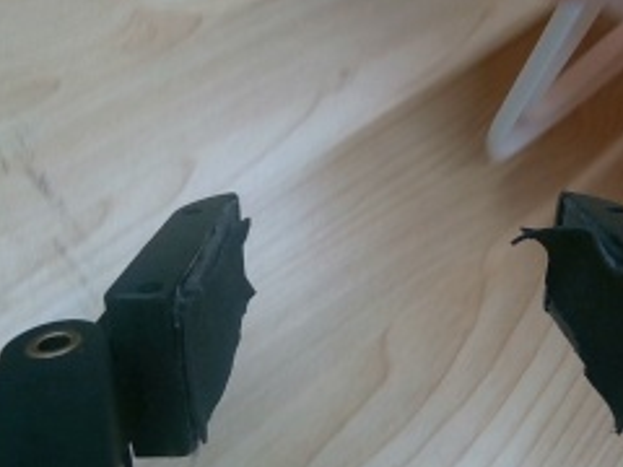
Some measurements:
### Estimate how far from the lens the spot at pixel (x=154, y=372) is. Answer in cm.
around 7.8 centimetres

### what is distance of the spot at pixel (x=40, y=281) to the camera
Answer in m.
around 0.187 metres

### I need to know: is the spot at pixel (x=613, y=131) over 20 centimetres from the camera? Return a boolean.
true

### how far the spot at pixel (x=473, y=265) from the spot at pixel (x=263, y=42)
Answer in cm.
around 13.5 centimetres

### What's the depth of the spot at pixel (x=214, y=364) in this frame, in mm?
around 89 millimetres

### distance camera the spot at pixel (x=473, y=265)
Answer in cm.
around 21.4 centimetres

